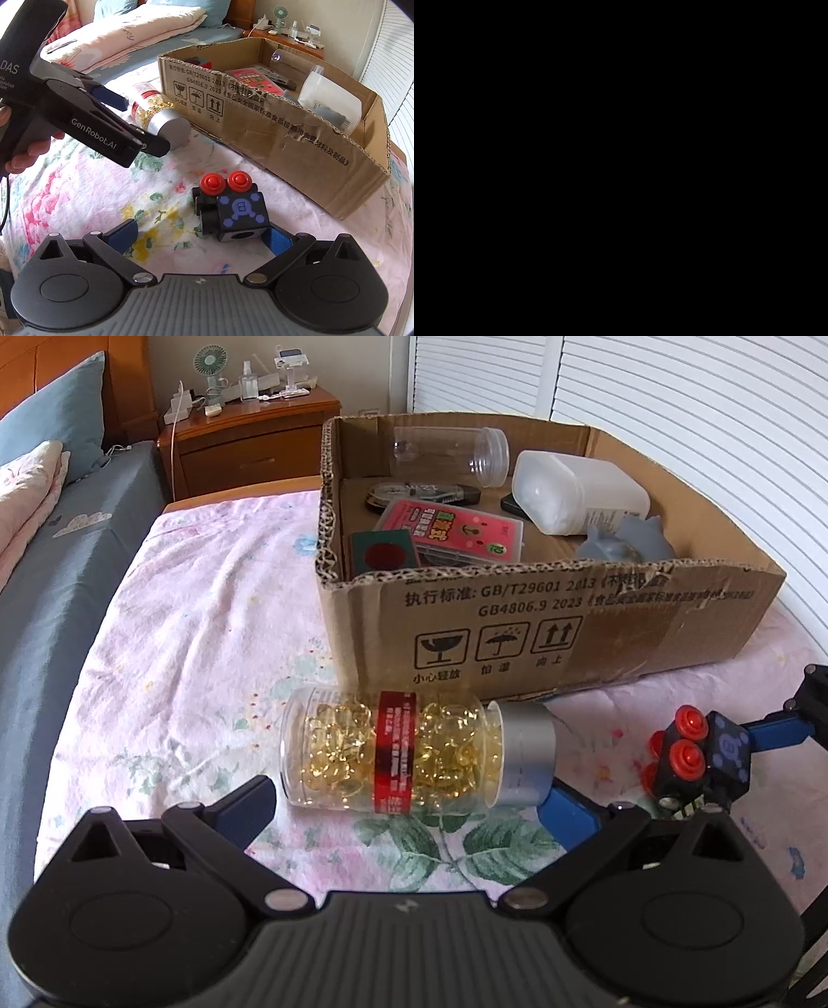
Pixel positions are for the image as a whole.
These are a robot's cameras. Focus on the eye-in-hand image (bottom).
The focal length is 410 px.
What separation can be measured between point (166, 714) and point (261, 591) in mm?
98

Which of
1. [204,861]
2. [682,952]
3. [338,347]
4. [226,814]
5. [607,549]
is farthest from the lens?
[338,347]

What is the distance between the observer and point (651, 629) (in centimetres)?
16.4

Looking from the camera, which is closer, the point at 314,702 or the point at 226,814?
the point at 226,814

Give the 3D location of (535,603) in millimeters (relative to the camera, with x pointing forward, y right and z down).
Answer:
(139, 43, -24)

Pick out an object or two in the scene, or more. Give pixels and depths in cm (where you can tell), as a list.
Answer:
- nightstand (246, 443): 83.3 cm
- cardboard box (574, 644): 16.2 cm
- pink case (455, 530): 23.1 cm
- white container (574, 490): 22.1 cm
- clear jar (449, 459)

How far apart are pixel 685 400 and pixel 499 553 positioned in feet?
1.551

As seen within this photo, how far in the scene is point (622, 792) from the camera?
0.518 feet

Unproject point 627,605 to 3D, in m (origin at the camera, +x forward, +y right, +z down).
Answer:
(0.150, 0.087, -0.028)

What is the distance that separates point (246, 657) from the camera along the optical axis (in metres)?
0.201

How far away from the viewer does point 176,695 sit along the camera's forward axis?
182 millimetres

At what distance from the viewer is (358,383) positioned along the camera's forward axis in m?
1.141

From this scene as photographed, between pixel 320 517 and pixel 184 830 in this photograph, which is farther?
pixel 320 517

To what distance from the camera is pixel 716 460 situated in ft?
1.217

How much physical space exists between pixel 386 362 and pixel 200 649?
4.583 ft

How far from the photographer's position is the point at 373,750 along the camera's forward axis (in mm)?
127

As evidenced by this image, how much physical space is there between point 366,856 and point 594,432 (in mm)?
389

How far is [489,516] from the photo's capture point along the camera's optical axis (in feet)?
0.801
